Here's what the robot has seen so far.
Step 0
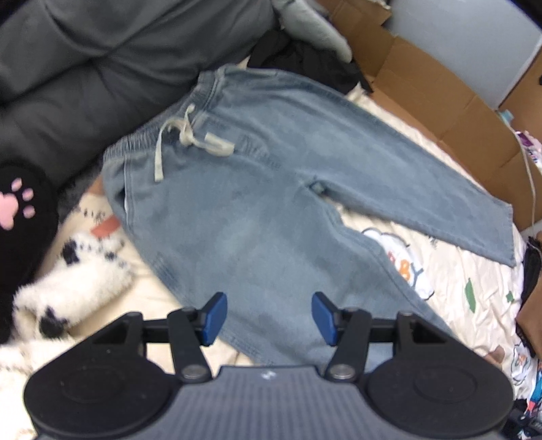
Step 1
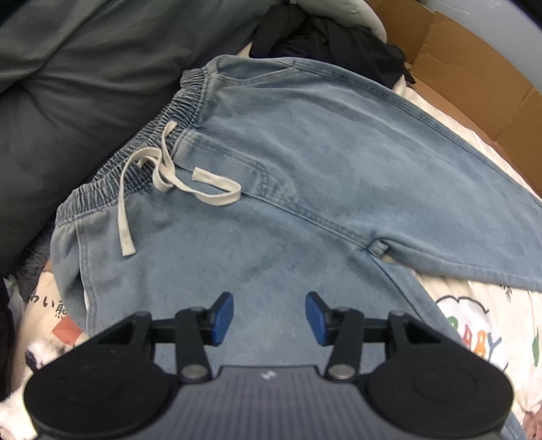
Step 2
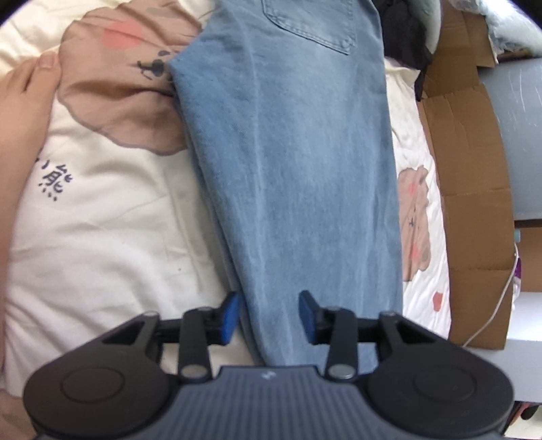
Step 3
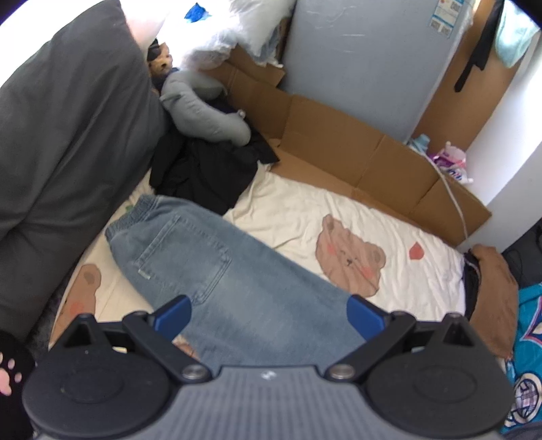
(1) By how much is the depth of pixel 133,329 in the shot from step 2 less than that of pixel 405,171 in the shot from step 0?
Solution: 17.5 in
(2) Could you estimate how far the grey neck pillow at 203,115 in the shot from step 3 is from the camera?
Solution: ~21.0 in
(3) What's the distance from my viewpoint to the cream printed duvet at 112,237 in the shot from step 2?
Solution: ~5.1 in
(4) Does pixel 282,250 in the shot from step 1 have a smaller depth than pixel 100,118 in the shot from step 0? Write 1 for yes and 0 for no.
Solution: 1
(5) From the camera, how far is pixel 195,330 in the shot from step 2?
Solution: ~3.3 in
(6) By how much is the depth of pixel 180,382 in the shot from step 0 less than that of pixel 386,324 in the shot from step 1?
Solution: 1.3 in
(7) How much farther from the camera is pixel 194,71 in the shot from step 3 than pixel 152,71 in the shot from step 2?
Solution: 18.3 in
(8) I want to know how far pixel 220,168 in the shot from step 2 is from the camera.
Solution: ~5.4 in
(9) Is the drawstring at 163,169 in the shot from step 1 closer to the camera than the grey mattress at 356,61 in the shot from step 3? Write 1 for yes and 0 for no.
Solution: 1
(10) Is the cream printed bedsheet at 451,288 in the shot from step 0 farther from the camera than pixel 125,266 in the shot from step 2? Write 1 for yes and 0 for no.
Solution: 1
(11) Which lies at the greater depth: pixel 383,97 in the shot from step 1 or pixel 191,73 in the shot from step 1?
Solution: Pixel 383,97 in the shot from step 1
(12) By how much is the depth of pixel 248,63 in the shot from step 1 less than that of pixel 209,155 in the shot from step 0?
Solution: 9.0 in
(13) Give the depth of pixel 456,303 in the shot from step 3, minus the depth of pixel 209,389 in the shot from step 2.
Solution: 21.1 in
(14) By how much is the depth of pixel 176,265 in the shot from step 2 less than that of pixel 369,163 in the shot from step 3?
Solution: 21.8 in
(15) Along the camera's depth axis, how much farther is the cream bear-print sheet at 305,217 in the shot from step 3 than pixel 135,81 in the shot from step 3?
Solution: ~9.3 in
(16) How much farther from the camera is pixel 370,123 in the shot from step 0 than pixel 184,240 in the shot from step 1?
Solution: 12.4 in
